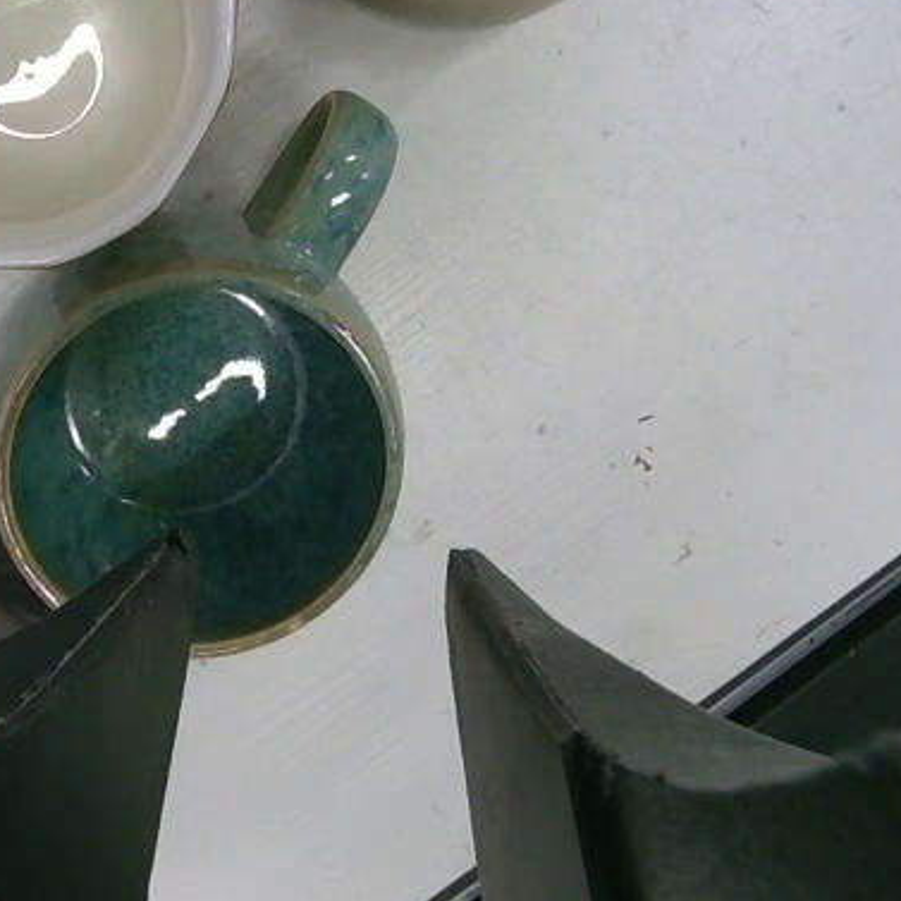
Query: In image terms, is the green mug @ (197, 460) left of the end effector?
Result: yes
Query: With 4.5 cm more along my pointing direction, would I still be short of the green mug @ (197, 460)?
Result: yes
